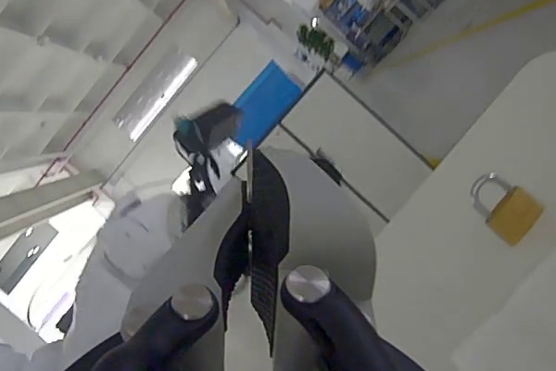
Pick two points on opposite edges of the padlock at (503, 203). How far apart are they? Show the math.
True span ≈ 4.3 cm
Opposite edges: (486, 223), (518, 187)
Apparent span = sqrt((518 - 486)^2 + (223 - 187)^2) = 48 px
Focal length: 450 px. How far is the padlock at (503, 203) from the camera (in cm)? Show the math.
Depth = focal length * true span / apparent span = 450 * 4.3 / 48 = 40.3 cm
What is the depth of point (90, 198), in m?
5.973
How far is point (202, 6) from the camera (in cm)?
611.2
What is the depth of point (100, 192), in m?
6.037
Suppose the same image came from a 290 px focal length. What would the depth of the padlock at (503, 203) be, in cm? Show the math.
Depth = focal length * true span / apparent span = 290 * 4.3 / 48 = 26.0 cm
